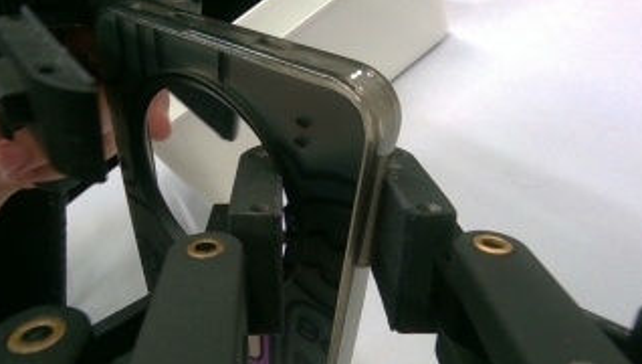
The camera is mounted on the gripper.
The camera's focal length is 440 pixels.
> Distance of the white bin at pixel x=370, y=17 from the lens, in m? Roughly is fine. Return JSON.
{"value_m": 0.34}
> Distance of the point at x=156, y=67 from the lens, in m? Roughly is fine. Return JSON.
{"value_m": 0.11}
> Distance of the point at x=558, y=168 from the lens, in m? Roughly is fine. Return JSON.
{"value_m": 0.25}
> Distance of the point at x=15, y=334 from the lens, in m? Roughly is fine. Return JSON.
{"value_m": 0.06}
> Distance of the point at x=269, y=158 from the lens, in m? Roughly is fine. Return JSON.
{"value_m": 0.10}
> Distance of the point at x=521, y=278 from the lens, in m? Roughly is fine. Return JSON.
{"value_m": 0.07}
